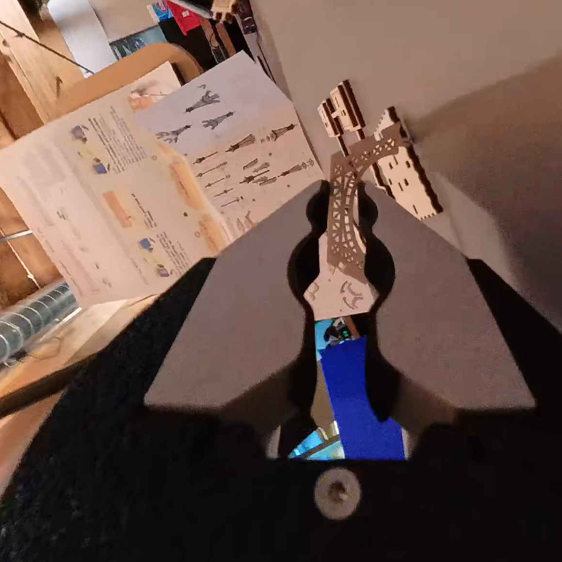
So how far away from us is the point at <354, 443> in this picture (inches)? 14.7 inches.
For the log: distance between the curved wooden lattice leg at <346, 214> and the point at <146, 73> (inches)? 17.7 inches.
Calculate the distance from the point at <526, 407> to the point at <354, 443>. [inches] 13.2 inches.
What's the camera depth reading for the curved wooden lattice leg at <346, 214> (inches)? 5.6 inches.
What's the range from the camera to the point at <312, 289> (inches)? 20.2 inches.
Please determine how far apart the point at <417, 11> and the point at <0, 423> are. [inches] 128.4 inches.
Give me the range from the camera to the point at <512, 151>. [inches] 3.2 inches.
